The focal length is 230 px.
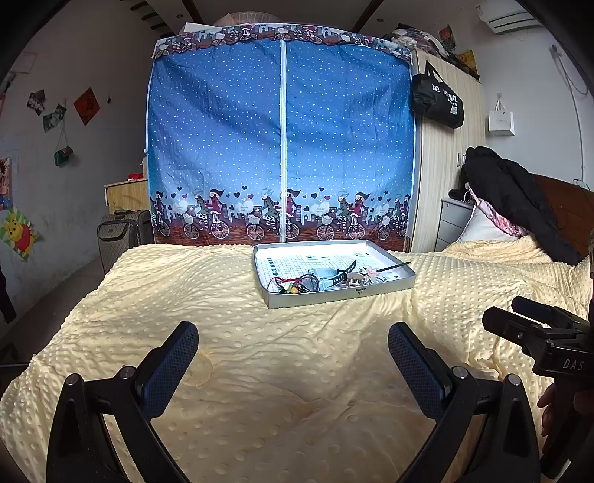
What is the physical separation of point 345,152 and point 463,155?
0.926 meters

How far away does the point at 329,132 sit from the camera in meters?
1.008

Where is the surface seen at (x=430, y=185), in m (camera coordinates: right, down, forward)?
(0.878, -0.470, 1.223)

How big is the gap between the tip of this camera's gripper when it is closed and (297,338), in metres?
0.204

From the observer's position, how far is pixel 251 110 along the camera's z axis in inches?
37.18

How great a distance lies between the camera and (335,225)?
1182mm

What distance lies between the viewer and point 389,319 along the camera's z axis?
1.258 feet

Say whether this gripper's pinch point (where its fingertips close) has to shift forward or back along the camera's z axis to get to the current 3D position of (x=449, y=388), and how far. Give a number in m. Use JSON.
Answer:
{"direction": "back", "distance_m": 0.076}

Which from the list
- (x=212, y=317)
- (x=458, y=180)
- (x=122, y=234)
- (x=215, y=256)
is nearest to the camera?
(x=212, y=317)

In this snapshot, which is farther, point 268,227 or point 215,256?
point 268,227

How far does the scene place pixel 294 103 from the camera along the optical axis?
943mm

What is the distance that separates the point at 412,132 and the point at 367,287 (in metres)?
1.158

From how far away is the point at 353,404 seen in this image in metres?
0.197

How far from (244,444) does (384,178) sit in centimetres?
125.7

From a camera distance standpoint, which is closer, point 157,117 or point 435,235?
point 157,117

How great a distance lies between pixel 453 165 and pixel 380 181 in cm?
64.3

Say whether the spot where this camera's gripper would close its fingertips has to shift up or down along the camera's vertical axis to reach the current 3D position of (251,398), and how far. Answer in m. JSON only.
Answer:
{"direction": "down", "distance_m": 0.108}

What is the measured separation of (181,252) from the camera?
60.2 cm

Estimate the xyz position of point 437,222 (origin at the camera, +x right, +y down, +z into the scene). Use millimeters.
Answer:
(980, -245, 1313)

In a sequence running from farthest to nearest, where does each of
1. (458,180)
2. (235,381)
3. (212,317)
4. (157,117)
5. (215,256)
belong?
(458,180)
(157,117)
(215,256)
(212,317)
(235,381)

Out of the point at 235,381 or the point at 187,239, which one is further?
the point at 187,239

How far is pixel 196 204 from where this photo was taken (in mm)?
1101

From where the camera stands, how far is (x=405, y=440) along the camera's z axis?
0.140 meters

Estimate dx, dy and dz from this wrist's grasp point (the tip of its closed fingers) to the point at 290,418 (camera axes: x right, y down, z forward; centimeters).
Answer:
(-0.3, 11.6, 4.8)

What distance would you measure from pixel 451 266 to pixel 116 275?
93.9 cm

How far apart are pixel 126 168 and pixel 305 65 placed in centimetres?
236.9

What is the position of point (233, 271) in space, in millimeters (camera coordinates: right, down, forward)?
(-134, 27, 500)
